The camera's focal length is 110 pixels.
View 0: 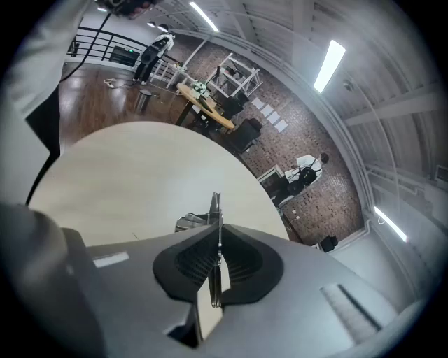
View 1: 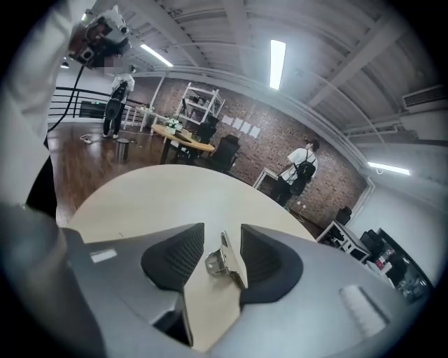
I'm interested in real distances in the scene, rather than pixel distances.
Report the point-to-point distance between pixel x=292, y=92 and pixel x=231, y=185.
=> 2.49 meters
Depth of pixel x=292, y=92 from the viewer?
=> 1.56 meters
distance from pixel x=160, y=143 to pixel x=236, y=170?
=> 2.10 meters
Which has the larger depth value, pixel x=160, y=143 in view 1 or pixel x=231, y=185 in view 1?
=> Pixel x=160, y=143 in view 1
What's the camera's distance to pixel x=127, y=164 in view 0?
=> 0.17 meters
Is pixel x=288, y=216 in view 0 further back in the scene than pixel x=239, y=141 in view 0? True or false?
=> True
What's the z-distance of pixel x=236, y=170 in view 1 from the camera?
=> 2.55 meters
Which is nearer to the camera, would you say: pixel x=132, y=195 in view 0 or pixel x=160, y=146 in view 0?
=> Pixel x=132, y=195 in view 0
